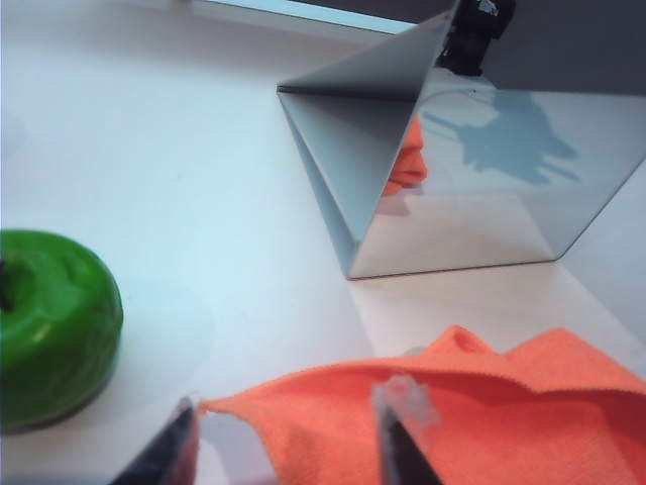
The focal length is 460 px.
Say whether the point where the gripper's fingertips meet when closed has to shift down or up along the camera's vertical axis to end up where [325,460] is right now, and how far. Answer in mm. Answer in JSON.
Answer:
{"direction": "down", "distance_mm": 42}

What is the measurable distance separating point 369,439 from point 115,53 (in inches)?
14.73

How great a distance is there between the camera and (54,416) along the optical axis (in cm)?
21.1

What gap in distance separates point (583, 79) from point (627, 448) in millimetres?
185

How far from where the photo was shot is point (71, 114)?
1.093 ft

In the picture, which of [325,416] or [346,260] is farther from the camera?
[346,260]

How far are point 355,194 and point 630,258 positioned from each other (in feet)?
0.888

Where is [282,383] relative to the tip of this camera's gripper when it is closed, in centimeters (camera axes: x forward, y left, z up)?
(10.0, 1.2, -2.1)

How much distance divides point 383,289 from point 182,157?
0.176 m

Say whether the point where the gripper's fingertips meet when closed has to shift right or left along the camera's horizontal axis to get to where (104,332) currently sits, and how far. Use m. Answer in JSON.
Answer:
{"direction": "left", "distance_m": 0.085}

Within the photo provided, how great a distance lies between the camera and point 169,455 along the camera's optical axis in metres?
0.080

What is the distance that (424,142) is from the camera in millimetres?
243

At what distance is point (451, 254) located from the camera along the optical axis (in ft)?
1.070

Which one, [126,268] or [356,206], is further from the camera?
[356,206]

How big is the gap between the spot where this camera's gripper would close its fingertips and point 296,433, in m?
0.080

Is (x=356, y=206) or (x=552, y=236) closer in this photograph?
(x=356, y=206)

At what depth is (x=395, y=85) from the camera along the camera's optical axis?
1.262 feet

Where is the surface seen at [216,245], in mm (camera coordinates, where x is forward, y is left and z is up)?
(297, 75, -1)

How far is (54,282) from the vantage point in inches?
7.05

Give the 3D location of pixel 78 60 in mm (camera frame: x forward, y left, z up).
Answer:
(374, 206, 149)

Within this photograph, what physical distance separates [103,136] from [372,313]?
0.747 ft

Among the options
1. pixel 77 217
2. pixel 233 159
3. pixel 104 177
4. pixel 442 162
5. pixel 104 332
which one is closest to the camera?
pixel 104 332

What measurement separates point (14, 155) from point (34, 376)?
0.192 m

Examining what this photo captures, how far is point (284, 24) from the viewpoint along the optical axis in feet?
1.668

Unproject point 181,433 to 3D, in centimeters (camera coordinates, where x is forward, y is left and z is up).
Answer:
(8.5, 2.8, -3.5)

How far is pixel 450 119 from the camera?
0.781 ft

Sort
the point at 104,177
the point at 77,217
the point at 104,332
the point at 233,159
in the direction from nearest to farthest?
1. the point at 104,332
2. the point at 77,217
3. the point at 104,177
4. the point at 233,159
